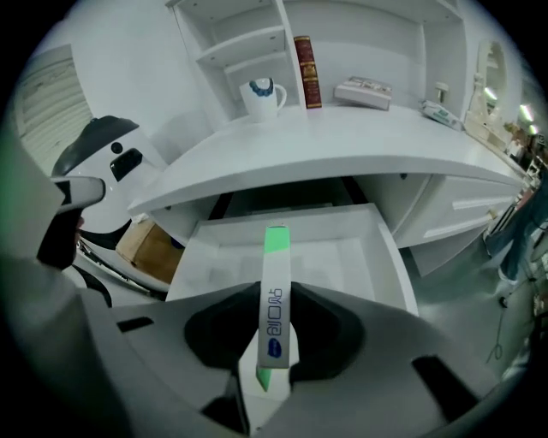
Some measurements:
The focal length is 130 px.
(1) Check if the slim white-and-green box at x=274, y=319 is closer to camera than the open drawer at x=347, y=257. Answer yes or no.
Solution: yes
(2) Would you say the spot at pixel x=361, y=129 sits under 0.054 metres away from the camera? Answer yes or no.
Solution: no
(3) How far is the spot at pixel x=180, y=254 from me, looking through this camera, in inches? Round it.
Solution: I'd say 12 inches.
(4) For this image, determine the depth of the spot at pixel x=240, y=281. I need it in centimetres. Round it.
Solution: Looks like 23 centimetres.
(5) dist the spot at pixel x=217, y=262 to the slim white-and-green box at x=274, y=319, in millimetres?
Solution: Approximately 222 millimetres.
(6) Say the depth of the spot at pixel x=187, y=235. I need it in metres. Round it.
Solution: It's 0.24 metres away.
